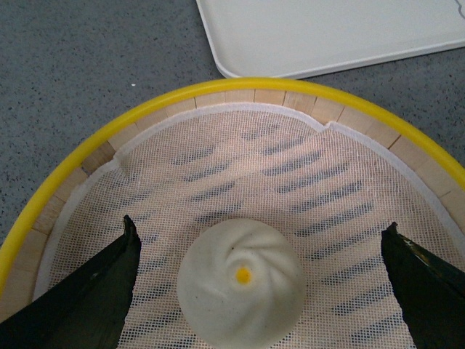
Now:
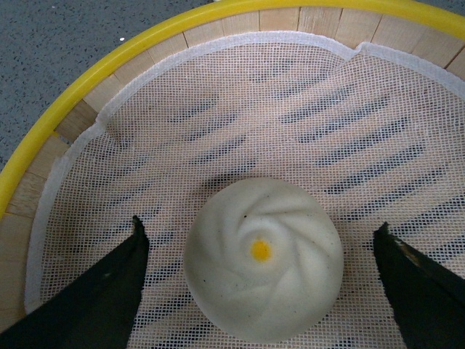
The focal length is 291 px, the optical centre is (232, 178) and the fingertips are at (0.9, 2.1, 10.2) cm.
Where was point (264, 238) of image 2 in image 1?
[247, 266]
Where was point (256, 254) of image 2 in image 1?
[240, 278]
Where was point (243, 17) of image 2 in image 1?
[242, 91]
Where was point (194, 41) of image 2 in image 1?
[202, 104]
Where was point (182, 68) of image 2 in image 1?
[189, 122]
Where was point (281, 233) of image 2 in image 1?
[259, 263]
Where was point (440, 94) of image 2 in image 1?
[385, 166]
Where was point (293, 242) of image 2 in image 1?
[268, 271]
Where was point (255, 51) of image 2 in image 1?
[248, 116]
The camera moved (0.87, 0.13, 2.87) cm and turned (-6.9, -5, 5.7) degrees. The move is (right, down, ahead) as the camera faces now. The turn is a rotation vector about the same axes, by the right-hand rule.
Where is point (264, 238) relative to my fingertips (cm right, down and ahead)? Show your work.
Same point in image 1: (247, 266)
Lens distortion: small, but the point shifts too little to triangulate reliably
Depth ~ 8.8 cm
Right of the camera = (x - centre x) * depth / focal length = (264 - 232) * 8.8 / 291 = 1.0 cm
Down from the camera = (y - centre y) * depth / focal length = (238 - 178) * 8.8 / 291 = 1.8 cm
Offset = (right, down, depth) - fingertips = (1.0, 1.8, 8.8) - (0.9, 2.1, 10.2) = (0.1, -0.3, -1.4) cm
Is that point where the fingertips would close? yes
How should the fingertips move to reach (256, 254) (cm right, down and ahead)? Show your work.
Same point in image 1: (240, 278)
Lens distortion: small, but the point shifts too little to triangulate reliably
Depth ~ 8.7 cm
Right of the camera = (x - centre x) * depth / focal length = (256 - 232) * 8.7 / 291 = 0.7 cm
Down from the camera = (y - centre y) * depth / focal length = (254 - 178) * 8.7 / 291 = 2.3 cm
Offset = (right, down, depth) - fingertips = (0.7, 2.3, 8.7) - (0.9, 2.1, 10.2) = (-0.2, 0.2, -1.5) cm
Is that point where the fingertips would close? yes
